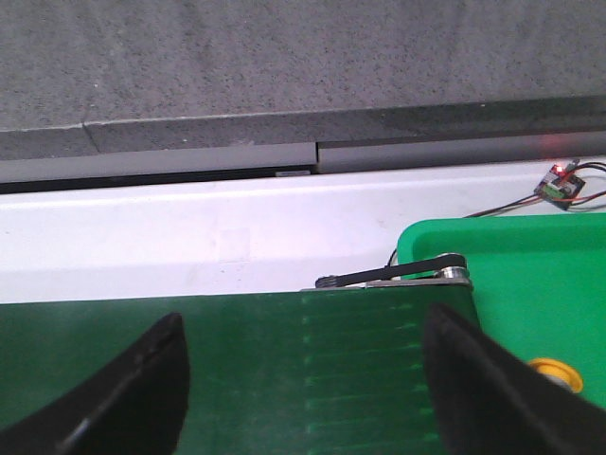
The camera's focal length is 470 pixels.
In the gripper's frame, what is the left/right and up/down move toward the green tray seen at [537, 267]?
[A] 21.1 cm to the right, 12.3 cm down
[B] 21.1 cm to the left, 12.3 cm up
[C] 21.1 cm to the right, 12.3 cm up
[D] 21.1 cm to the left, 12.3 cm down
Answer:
[A] 21.1 cm to the right, 12.3 cm down
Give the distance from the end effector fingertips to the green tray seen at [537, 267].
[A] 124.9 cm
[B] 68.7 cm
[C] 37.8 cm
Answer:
[C] 37.8 cm
